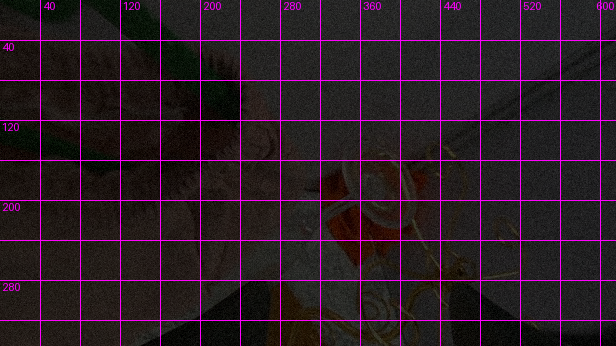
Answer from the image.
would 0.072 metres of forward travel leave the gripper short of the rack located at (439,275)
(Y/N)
Y.
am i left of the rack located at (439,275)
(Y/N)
Y.
